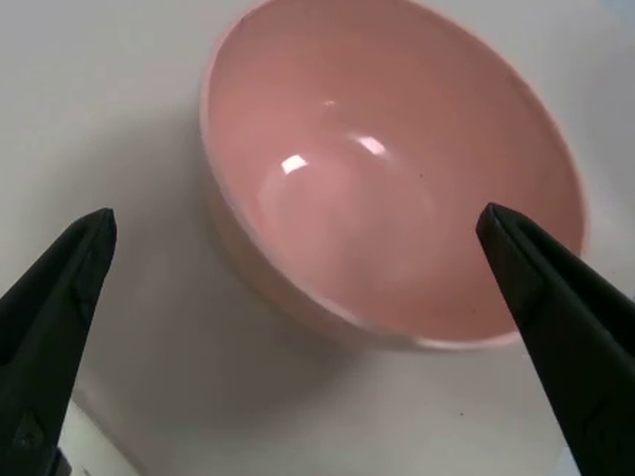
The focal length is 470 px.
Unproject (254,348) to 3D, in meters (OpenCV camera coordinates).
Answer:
(-0.027, 0.047, 0.198)

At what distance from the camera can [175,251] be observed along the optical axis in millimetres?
205

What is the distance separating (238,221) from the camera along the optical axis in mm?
140

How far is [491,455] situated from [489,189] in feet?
0.39

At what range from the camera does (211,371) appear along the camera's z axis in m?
0.19

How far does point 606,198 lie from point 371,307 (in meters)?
0.21

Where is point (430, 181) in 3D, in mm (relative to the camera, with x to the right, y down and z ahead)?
(54, -28, 237)

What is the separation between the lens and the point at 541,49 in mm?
384

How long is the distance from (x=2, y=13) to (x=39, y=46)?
1.10 inches

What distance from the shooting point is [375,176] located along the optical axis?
0.801 ft

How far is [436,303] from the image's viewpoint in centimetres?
20.1

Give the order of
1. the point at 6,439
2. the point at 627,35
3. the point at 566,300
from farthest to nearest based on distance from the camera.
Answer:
the point at 627,35 → the point at 566,300 → the point at 6,439

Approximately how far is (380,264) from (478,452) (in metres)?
0.09

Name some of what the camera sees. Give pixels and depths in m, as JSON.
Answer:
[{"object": "pink bowl", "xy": [393, 157], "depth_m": 0.243}]

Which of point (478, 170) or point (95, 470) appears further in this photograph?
point (478, 170)

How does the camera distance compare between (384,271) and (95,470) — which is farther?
(384,271)

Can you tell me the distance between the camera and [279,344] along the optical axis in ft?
0.67

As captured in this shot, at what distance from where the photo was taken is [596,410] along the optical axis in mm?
88
